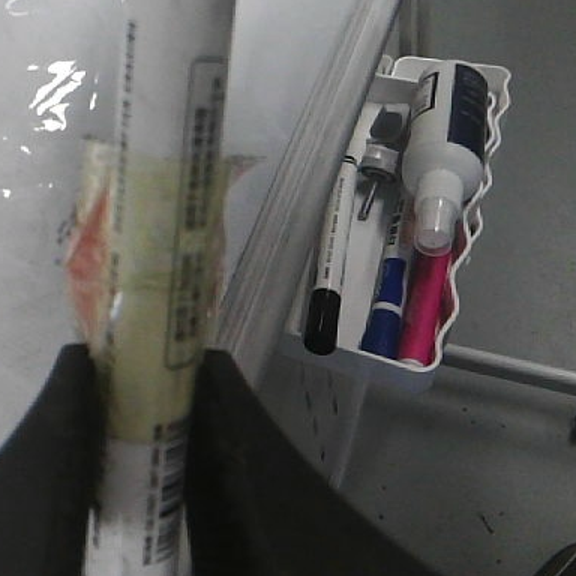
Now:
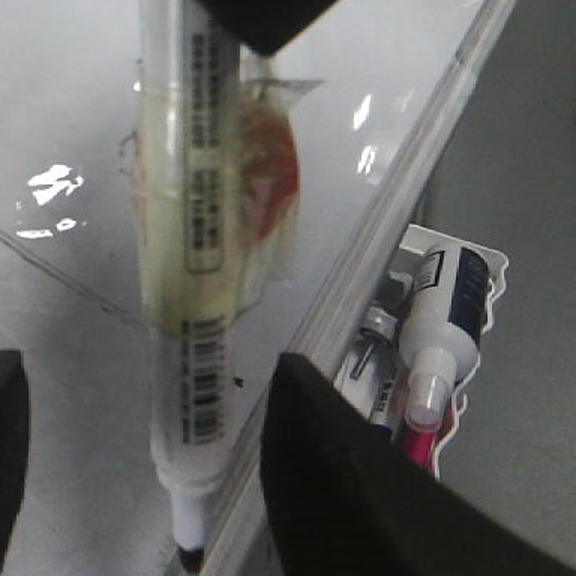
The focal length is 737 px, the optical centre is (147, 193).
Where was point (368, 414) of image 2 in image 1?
[380, 252]
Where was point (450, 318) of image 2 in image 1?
[450, 137]
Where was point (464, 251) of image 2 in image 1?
[459, 68]
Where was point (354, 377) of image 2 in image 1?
[362, 217]
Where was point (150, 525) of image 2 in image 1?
hidden
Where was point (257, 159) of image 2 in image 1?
moved
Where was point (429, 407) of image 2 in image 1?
[438, 229]
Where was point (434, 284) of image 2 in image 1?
[430, 106]
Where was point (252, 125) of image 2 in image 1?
moved
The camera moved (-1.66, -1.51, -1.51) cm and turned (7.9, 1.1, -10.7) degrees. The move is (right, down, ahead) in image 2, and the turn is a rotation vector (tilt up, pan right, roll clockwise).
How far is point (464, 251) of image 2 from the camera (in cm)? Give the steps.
Same point in image 1: (459, 68)
Lens distortion: small
With the camera's turn undone = (459, 68) rotated by (-7.9, -1.1, 10.7) degrees = (448, 228)
Disparity in y = 228 - 251 = -23 px
Pixels from centre = 228 - 193 = 35 px
Depth = (focal length * move down - pixels from centre * move ahead) / disparity = (737 * (-1.51) - 35 * (-1.51)) / (-23) = (-1112.87 - (-52.85)) / (-23) = -1060.02 / (-23) = 46.1 cm
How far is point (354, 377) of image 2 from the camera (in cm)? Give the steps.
Same point in image 1: (362, 217)
Lens distortion: small
With the camera's turn undone = (362, 217) rotated by (-7.9, -1.1, 10.7) degrees = (333, 358)
Disparity in x = 333 - 354 = -21 px
Pixels from centre = 333 - 147 = 186 px
Depth = (focal length * move right - pixels from centre * move ahead) / disparity = (737 * (-1.66) - 186 * (-1.51)) / (-21) = (-1223.42 - (-280.86)) / (-21) = -942.56 / (-21) = 44.9 cm
